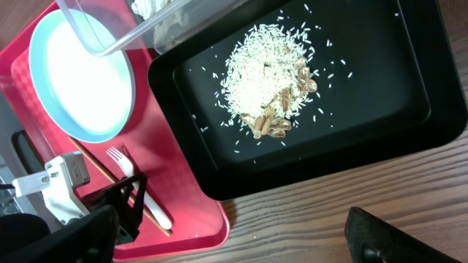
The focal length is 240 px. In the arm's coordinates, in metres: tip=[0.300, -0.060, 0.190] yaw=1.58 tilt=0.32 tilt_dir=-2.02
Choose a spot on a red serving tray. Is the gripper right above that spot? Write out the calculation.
Red serving tray: pixel (195, 212)
Going straight down, the gripper lands at: (280, 115)
Error right in the picture ≈ -0.120 m
Error up in the picture ≈ -0.163 m
Picture right, in the arm's axes = (cos(yaw), sin(yaw)) = (cos(1.58), sin(1.58)) = (-0.009, 1.000)
Picture up, in the arm's axes = (-sin(yaw), cos(yaw)) = (-1.000, -0.009)
Move = error right * picture right + error up * picture up = -0.120 * (-0.009, 1.000) + (-0.163) * (-1.000, -0.009) = (0.164, -0.119) m
Goal = tip + move = (0.300, -0.060) + (0.164, -0.119) = (0.464, -0.179) m
Distance to move = sqrt(0.164^2 + (-0.119)^2) = 0.203 m
Lined up (within 0.02 m)? 0.203 >= 0.02, so no
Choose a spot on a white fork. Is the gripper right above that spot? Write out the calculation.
White fork: pixel (118, 156)
Going straight down, the gripper lands at: (280, 115)
Error right in the picture ≈ -0.250 m
Error up in the picture ≈ -0.087 m
Picture right, in the arm's axes = (cos(yaw), sin(yaw)) = (cos(1.58), sin(1.58)) = (-0.009, 1.000)
Picture up, in the arm's axes = (-sin(yaw), cos(yaw)) = (-1.000, -0.009)
Move = error right * picture right + error up * picture up = -0.250 * (-0.009, 1.000) + (-0.087) * (-1.000, -0.009) = (0.089, -0.249) m
Goal = tip + move = (0.300, -0.060) + (0.089, -0.249) = (0.389, -0.309) m
Distance to move = sqrt(0.089^2 + (-0.249)^2) = 0.264 m
Lined up (within 0.02 m)? 0.264 >= 0.02, so no
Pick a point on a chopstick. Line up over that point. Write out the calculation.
Chopstick: pixel (168, 233)
Going straight down, the gripper lands at: (280, 115)
Error right in the picture ≈ -0.172 m
Error up in the picture ≈ -0.215 m
Picture right, in the arm's axes = (cos(yaw), sin(yaw)) = (cos(1.58), sin(1.58)) = (-0.009, 1.000)
Picture up, in the arm's axes = (-sin(yaw), cos(yaw)) = (-1.000, -0.009)
Move = error right * picture right + error up * picture up = -0.172 * (-0.009, 1.000) + (-0.215) * (-1.000, -0.009) = (0.217, -0.170) m
Goal = tip + move = (0.300, -0.060) + (0.217, -0.170) = (0.517, -0.230) m
Distance to move = sqrt(0.217^2 + (-0.170)^2) = 0.276 m
Lined up before the move (within 0.02 m)? 0.276 >= 0.02, so no
